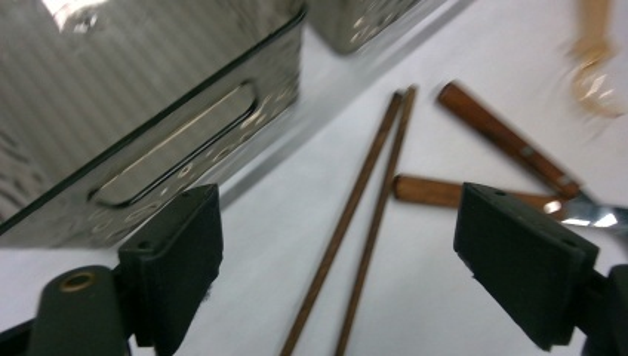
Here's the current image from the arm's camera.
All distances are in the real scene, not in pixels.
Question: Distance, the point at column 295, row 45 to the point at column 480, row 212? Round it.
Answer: 0.10 metres.

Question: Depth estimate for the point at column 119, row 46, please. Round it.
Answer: 0.20 metres.

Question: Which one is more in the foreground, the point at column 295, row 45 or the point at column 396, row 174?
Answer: The point at column 295, row 45.

